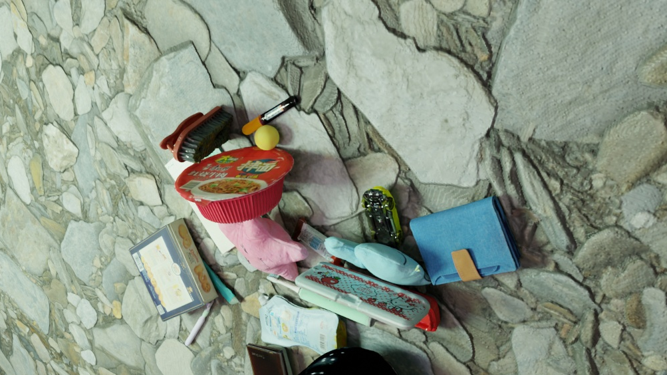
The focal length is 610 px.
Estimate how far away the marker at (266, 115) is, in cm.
98.6
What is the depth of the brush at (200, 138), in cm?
101.5
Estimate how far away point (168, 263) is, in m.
1.266
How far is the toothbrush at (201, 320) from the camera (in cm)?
134.5
